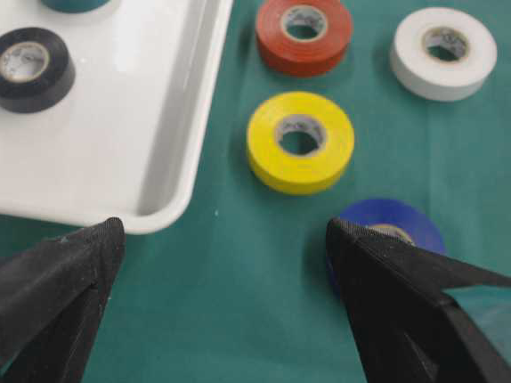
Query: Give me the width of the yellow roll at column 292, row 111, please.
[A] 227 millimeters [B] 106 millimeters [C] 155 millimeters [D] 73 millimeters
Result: [D]
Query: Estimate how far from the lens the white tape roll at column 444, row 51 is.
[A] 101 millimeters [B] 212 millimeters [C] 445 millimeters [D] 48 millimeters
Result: [C]
